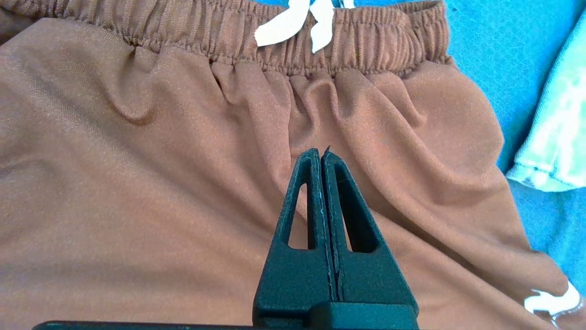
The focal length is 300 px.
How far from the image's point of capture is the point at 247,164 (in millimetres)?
165

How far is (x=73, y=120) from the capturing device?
0.144 meters

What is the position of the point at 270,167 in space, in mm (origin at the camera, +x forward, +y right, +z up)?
(159, -11, 1)

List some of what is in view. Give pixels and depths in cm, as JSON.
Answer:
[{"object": "waistband", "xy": [366, 41], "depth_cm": 17.0}]

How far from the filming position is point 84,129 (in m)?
0.145

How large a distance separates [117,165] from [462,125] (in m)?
0.196

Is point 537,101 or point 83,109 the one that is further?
point 537,101

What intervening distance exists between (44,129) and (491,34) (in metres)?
0.280

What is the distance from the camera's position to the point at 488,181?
184 millimetres

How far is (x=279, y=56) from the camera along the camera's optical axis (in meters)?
0.168

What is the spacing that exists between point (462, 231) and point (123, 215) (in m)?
0.213

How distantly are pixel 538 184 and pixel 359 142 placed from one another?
162 mm

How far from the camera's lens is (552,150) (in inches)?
8.45

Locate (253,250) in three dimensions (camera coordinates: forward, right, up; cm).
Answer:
(16.9, -2.2, -4.7)

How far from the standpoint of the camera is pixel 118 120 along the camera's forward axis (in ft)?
0.495

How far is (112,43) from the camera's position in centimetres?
14.7
